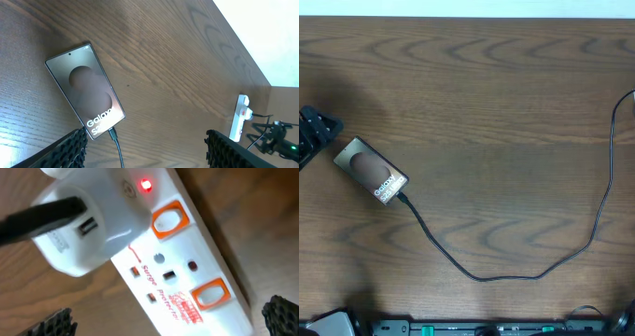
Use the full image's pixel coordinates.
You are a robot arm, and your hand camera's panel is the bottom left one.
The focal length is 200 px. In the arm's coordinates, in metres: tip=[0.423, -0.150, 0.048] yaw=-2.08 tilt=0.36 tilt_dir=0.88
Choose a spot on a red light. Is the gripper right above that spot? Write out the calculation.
Red light: at (145, 184)
Going straight down, the gripper lands at: (182, 280)
Offset right in the picture: about -0.023 m
Offset up in the picture: about 0.059 m
Picture right, in the arm's axes = (cos(yaw), sin(yaw)) = (cos(-2.08), sin(-2.08)) = (-0.487, -0.873)
Picture up, in the arm's axes = (-sin(yaw), cos(yaw)) = (0.873, -0.487)
Move = offset right * picture right + offset up * picture up = -0.023 * (-0.487, -0.873) + 0.059 * (0.873, -0.487) = (0.063, -0.009) m
Goal = tip + move = (0.423, -0.150) + (0.063, -0.009) = (0.486, -0.159) m
Length of the move = sqrt(0.063^2 + (-0.009)^2) = 0.064 m
Lined up (within 0.02 m)? 0.064 >= 0.02, so no
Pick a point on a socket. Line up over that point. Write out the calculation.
Socket: at (175, 260)
Going straight down, the gripper lands at: (182, 280)
Offset right in the picture: about -0.005 m
Offset up in the picture: about 0.013 m
Picture right, in the arm's axes = (cos(yaw), sin(yaw)) = (cos(-2.08), sin(-2.08)) = (-0.487, -0.873)
Picture up, in the arm's axes = (-sin(yaw), cos(yaw)) = (0.873, -0.487)
Move = offset right * picture right + offset up * picture up = -0.005 * (-0.487, -0.873) + 0.013 * (0.873, -0.487) = (0.014, -0.002) m
Goal = tip + move = (0.423, -0.150) + (0.014, -0.002) = (0.437, -0.152) m
Length of the move = sqrt(0.014^2 + (-0.002)^2) = 0.014 m
Lined up to begin with (within 0.02 m)? 0.014 < 0.02, so yes
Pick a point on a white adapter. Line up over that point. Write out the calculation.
White adapter: at (87, 224)
Going straight down, the gripper lands at: (182, 280)
Offset right in the picture: about -0.038 m
Offset up in the picture: about 0.043 m
Picture right, in the arm's axes = (cos(yaw), sin(yaw)) = (cos(-2.08), sin(-2.08)) = (-0.487, -0.873)
Picture up, in the arm's axes = (-sin(yaw), cos(yaw)) = (0.873, -0.487)
Move = offset right * picture right + offset up * picture up = -0.038 * (-0.487, -0.873) + 0.043 * (0.873, -0.487) = (0.056, 0.012) m
Goal = tip + move = (0.423, -0.150) + (0.056, 0.012) = (0.479, -0.138) m
Length of the move = sqrt(0.056^2 + 0.012^2) = 0.057 m
Lined up to begin with (within 0.02 m)? 0.057 >= 0.02, so no
